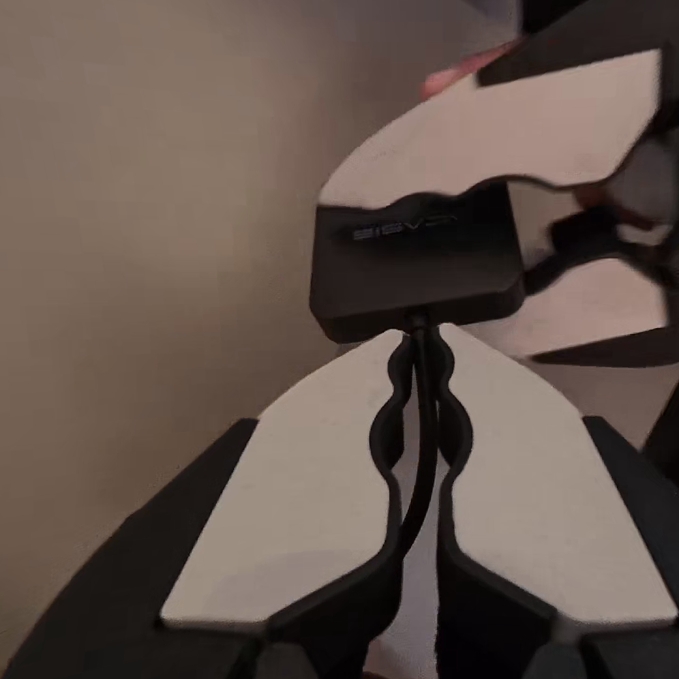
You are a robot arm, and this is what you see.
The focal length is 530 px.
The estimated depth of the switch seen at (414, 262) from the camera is 15 centimetres.
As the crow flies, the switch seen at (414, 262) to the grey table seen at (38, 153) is 20 centimetres.
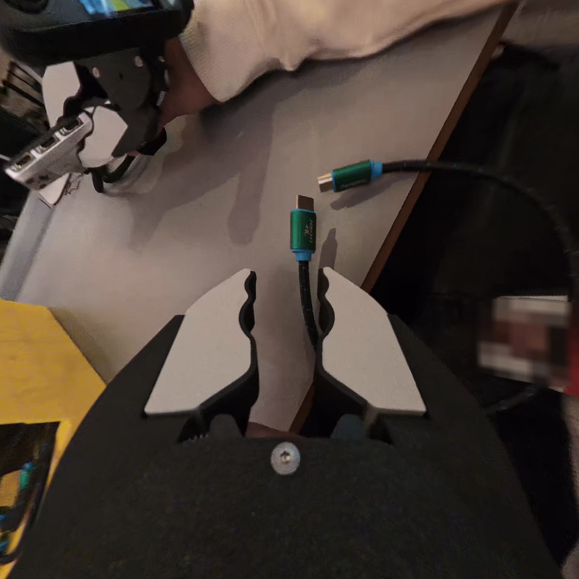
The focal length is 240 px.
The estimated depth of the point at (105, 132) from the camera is 22 centimetres.
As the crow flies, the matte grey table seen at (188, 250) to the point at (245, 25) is 19 centimetres.
